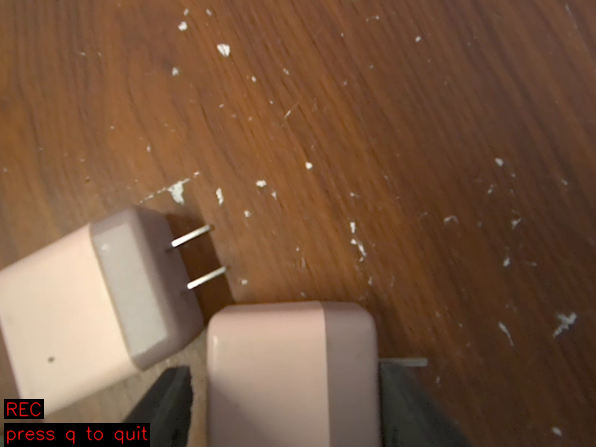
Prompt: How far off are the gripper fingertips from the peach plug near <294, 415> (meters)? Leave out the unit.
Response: 0.007

